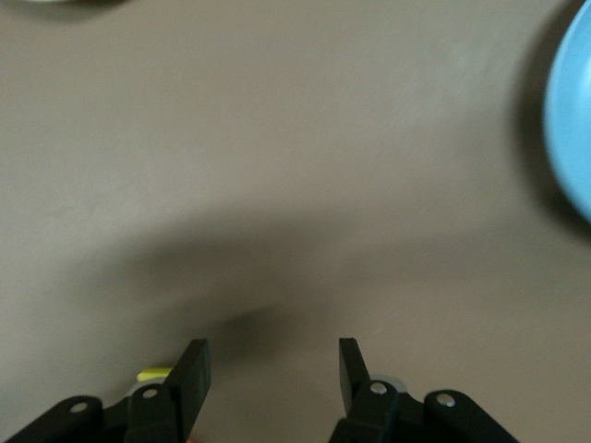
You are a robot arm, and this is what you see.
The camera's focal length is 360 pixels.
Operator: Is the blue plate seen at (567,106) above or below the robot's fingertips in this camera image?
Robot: above
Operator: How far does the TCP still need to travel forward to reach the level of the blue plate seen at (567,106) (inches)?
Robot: 3
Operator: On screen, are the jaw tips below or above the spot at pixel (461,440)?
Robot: above
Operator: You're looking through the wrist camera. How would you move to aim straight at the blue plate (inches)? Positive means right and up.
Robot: [7, 5]
